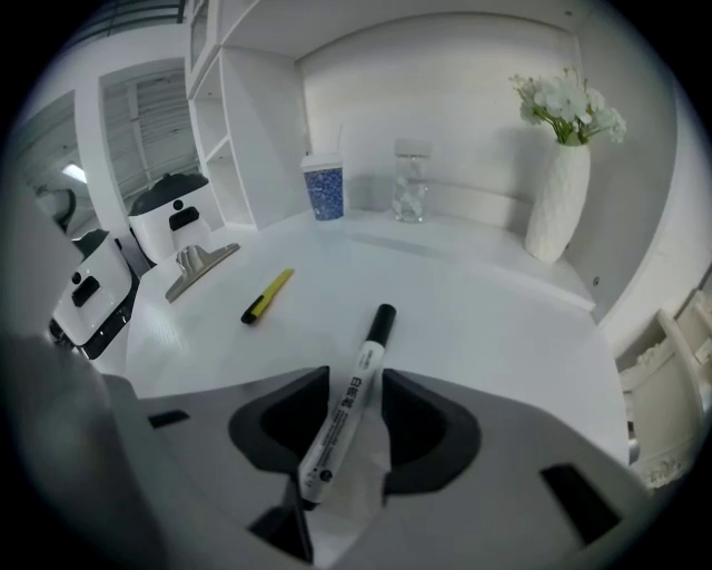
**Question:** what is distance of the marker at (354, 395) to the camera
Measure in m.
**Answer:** Roughly 0.093 m from the viewpoint.

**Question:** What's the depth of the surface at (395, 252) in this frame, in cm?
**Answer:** It's 23.3 cm away.

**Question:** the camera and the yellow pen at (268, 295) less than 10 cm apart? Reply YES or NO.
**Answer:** NO

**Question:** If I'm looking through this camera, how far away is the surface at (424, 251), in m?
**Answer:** Looks like 0.226 m.

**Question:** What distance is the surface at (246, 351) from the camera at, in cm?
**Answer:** Estimated at 12.7 cm.

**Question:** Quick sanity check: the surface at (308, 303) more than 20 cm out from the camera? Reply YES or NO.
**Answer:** NO

